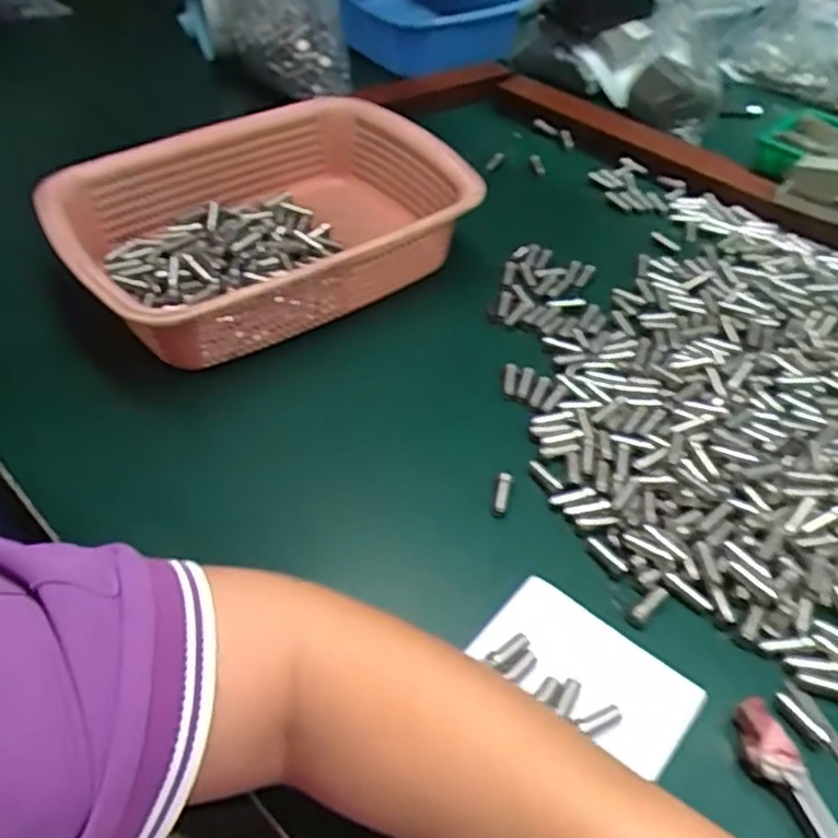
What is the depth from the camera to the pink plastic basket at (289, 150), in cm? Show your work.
Edges: (82, 284), (472, 167)
True size across the line of sight ≈ 32.1 cm
Apparent size = sqrt((472 - 82)^2 + (284 - 167)^2) = 407 px
Focal length ≈ 750 px
Depth = focal length * true size / apparent size = 750 * 32.1 / 407 = 59.2 cm
